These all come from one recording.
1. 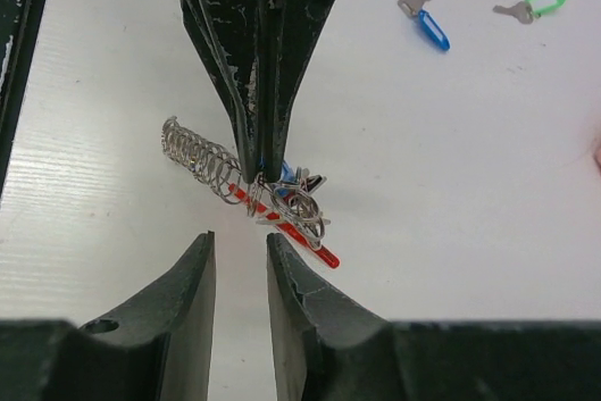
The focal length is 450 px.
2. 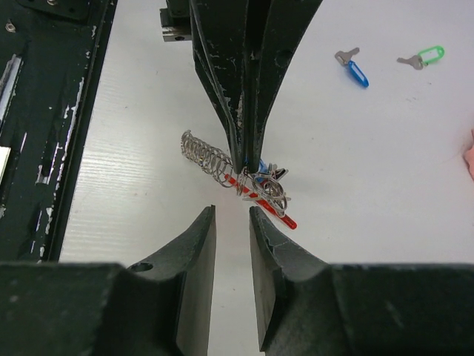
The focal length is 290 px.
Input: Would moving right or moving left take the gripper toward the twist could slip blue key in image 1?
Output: right
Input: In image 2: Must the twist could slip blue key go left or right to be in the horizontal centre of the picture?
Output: left
